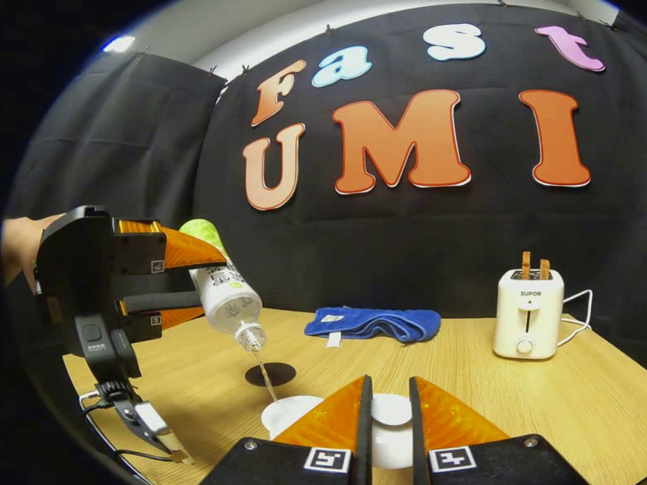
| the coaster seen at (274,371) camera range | 43.5cm |
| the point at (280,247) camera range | 87.5cm |
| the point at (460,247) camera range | 56.2cm |
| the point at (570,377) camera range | 19.9cm |
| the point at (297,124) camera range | 85.9cm |
